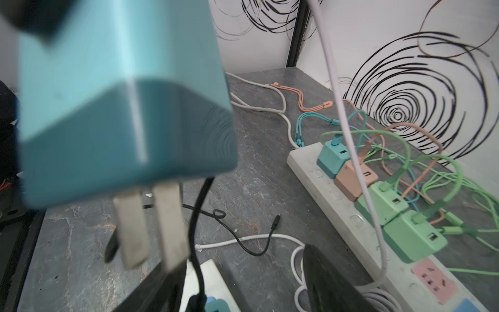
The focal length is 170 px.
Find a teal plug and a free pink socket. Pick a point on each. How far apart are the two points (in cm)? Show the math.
Teal plug: pixel (333, 156), depth: about 27.0 cm
Free pink socket: pixel (442, 287), depth: about 19.7 cm
Gap across the image: about 16.3 cm
Depth gap = 27.0 - 19.7 = 7.3 cm
Total distance = sqrt(gap across the image^2 + depth gap^2) = sqrt(16.3^2 + 7.3^2) = 17.9 cm
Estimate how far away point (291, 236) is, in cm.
25.1
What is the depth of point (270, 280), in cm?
21.5
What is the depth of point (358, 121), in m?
0.47
